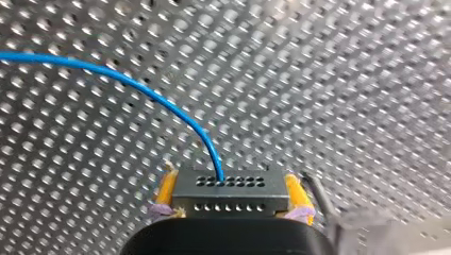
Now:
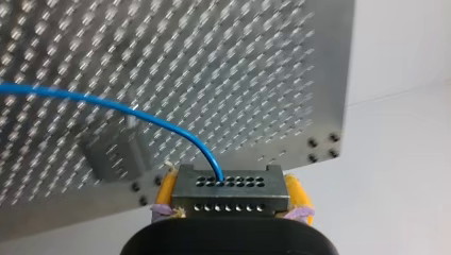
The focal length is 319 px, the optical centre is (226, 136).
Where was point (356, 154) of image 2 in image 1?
out of view
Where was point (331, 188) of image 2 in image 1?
out of view
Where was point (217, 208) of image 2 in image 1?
moved
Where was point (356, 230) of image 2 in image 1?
out of view
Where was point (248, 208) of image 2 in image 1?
moved
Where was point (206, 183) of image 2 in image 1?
on the gripper
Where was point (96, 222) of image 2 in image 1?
out of view
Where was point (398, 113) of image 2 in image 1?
out of view
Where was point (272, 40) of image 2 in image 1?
out of view
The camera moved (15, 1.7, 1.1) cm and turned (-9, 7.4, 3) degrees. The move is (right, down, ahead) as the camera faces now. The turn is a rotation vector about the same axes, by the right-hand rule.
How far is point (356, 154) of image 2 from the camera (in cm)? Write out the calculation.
Same point in image 1: out of view, so can't triangulate
Depth by eye ≈ 61.9 cm
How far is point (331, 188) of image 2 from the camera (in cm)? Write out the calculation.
Same point in image 1: out of view, so can't triangulate
Depth by eye ≈ 57.2 cm
